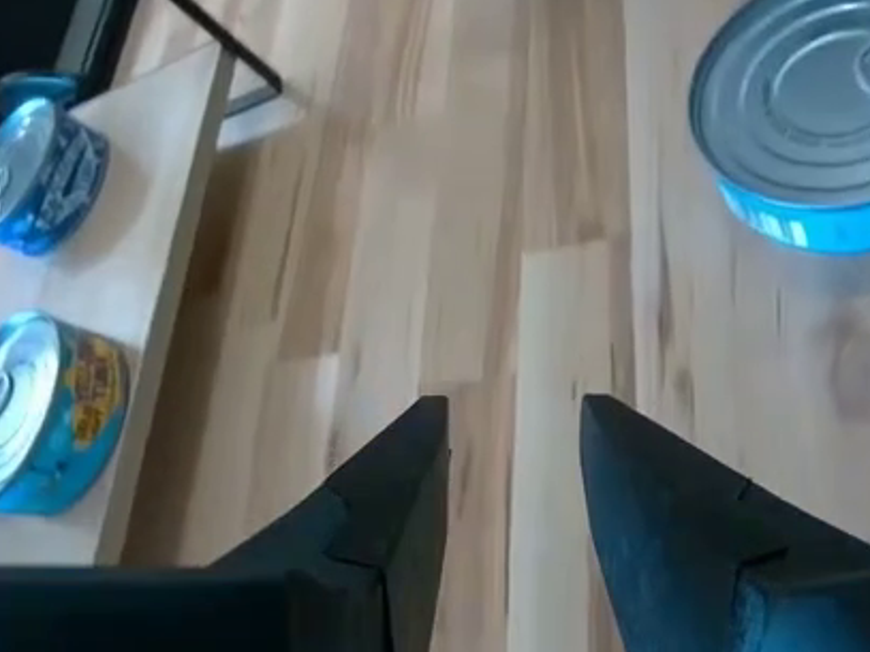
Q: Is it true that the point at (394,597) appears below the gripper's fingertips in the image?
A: Yes.
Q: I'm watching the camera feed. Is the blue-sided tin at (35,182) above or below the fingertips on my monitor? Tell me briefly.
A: The blue-sided tin at (35,182) appears above the fingertips in the photo.
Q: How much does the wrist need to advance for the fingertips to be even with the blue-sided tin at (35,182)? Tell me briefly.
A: 0.262 m from the fingertips.
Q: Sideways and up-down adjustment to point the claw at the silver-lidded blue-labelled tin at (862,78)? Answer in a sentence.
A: Slide 0.102 m to the right and 0.051 m up.
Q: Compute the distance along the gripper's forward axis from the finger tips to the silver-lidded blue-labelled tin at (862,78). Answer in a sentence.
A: It's 0.107 m.
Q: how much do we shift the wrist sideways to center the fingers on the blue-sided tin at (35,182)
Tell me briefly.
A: Maybe 0.233 m to the left.
